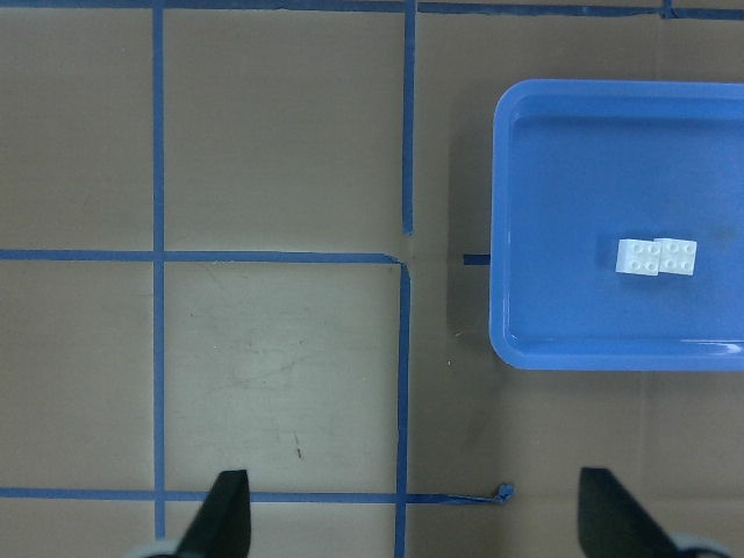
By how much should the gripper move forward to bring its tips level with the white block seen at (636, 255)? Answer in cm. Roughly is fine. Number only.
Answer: 35
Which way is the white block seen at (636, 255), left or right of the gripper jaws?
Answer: right
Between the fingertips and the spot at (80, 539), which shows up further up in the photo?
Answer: the fingertips
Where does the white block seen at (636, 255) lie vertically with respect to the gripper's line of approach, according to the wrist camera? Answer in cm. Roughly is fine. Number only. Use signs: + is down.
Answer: -4
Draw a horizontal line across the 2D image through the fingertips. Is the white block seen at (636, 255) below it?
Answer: no
